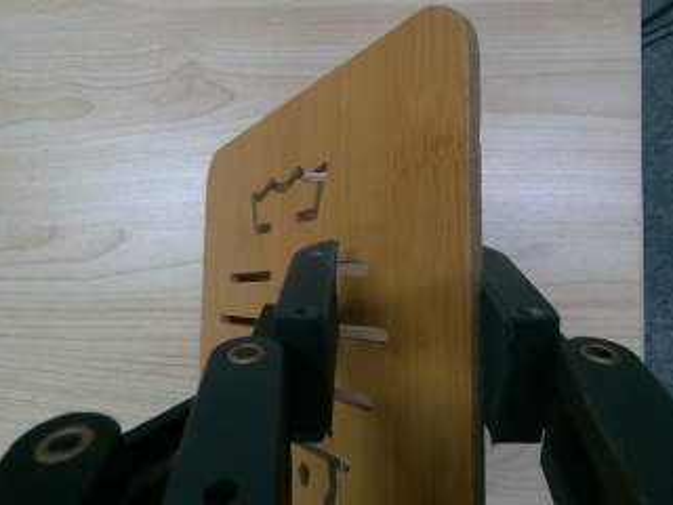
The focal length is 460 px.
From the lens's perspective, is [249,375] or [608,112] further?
[608,112]

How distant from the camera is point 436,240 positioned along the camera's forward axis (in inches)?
3.26

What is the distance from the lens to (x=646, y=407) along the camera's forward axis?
5.8cm

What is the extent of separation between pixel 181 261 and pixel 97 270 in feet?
0.128

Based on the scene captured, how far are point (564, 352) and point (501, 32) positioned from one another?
162 mm

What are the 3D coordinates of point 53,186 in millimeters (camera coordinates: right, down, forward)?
(-128, -30, 212)

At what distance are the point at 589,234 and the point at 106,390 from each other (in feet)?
0.689

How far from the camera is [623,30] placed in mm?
179

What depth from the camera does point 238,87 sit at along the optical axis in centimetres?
20.2

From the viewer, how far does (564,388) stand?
0.068 metres

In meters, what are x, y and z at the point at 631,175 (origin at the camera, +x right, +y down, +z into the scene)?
(0.116, -0.030, 0.173)

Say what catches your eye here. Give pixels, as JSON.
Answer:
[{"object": "trivet", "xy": [377, 261]}]

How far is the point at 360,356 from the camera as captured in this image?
3.83 inches

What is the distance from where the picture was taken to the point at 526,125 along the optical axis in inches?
7.14

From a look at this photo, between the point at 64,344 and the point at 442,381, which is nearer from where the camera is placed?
the point at 442,381

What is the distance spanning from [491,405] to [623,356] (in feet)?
0.073

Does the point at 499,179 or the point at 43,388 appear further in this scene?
the point at 43,388

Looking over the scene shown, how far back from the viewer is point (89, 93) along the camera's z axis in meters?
0.213
